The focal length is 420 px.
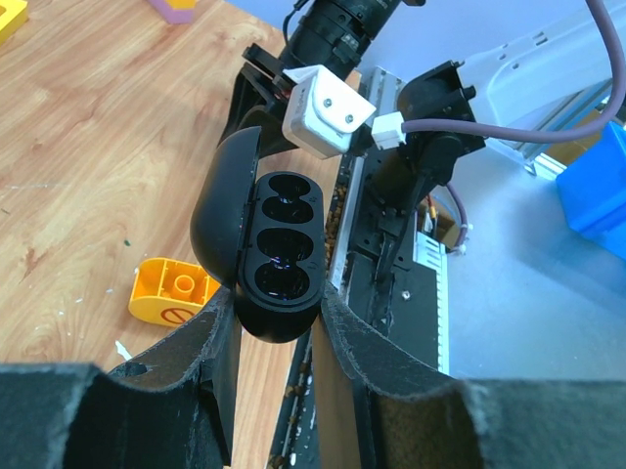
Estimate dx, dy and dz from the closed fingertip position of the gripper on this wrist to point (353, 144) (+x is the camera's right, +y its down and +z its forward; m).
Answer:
(0.039, -0.080, 0.140)

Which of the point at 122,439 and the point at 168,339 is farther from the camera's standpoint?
the point at 168,339

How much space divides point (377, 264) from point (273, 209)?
0.31 meters

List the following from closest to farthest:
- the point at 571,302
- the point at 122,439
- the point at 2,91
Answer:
1. the point at 122,439
2. the point at 2,91
3. the point at 571,302

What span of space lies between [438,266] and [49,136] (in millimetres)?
401

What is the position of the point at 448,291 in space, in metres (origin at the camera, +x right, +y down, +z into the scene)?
(0.142, 0.060, 0.455)

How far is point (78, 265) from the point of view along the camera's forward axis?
29.4 centimetres

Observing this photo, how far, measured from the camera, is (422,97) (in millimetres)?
403

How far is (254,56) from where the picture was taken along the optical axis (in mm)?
350

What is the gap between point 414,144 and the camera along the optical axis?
0.41m

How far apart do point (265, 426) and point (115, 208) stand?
206mm

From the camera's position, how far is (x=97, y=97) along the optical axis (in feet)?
1.30

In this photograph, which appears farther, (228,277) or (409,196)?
(409,196)

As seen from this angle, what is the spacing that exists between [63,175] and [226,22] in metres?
0.36

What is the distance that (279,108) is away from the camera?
317 mm

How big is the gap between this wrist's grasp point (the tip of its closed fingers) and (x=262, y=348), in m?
0.19

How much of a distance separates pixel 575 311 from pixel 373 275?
0.29 metres

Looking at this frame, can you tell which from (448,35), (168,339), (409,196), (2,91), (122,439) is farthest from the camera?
(448,35)

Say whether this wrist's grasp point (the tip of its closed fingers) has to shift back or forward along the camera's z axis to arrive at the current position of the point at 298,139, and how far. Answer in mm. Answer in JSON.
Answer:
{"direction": "forward", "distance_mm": 127}

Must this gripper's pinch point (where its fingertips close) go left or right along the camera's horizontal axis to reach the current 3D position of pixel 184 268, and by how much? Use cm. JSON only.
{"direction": "left", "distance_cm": 7.6}

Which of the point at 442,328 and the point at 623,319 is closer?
the point at 442,328

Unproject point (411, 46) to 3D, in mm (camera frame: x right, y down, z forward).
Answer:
(154, -296, 678)

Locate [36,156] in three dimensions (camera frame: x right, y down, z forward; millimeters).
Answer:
(-226, -64, 330)

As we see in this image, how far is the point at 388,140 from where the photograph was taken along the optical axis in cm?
28.1

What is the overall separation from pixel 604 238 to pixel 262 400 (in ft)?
1.95

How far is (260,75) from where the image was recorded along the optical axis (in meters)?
0.34

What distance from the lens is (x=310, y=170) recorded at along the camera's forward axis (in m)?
0.47
